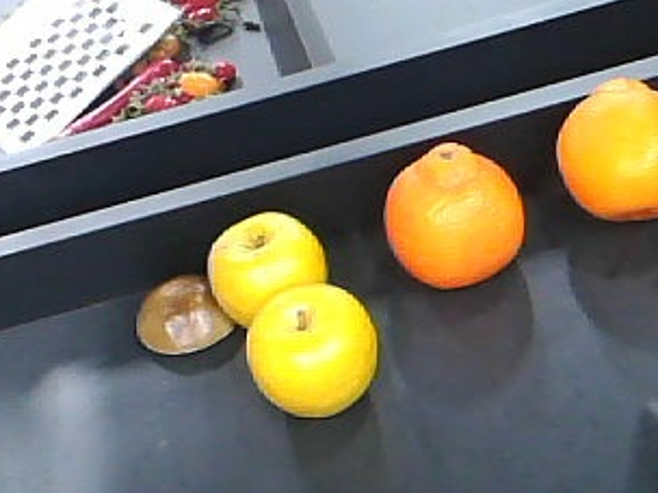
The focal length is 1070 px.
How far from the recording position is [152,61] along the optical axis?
40.30 inches

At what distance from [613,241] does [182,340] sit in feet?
1.006

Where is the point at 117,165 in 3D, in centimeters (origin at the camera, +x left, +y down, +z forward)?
(17.3, -6.6, 86.8)

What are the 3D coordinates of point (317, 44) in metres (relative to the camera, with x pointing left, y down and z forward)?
(0.013, -0.191, 1.010)

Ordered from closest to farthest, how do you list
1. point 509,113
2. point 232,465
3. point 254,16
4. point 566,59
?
point 232,465
point 509,113
point 566,59
point 254,16

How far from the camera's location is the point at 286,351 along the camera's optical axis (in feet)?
2.141

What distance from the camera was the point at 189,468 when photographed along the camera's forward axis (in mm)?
680

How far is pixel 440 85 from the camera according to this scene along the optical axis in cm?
87.0

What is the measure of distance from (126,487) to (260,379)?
110 mm

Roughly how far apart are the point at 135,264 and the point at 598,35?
410 millimetres

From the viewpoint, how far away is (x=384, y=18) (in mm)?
1036

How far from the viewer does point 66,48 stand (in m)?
1.051

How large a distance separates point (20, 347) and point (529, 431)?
38.1 centimetres

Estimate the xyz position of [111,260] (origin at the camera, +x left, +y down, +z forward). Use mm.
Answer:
(163, 11, 794)

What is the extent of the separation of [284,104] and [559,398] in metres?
0.334

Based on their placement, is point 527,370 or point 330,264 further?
point 330,264

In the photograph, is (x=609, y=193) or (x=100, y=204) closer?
(x=609, y=193)

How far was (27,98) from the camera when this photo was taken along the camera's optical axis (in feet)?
3.356

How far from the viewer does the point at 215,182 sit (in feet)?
2.570

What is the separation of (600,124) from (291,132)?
0.871 feet

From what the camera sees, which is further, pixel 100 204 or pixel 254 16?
pixel 254 16

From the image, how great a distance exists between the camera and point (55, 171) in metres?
0.860

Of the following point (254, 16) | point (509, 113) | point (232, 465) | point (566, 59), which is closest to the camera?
point (232, 465)
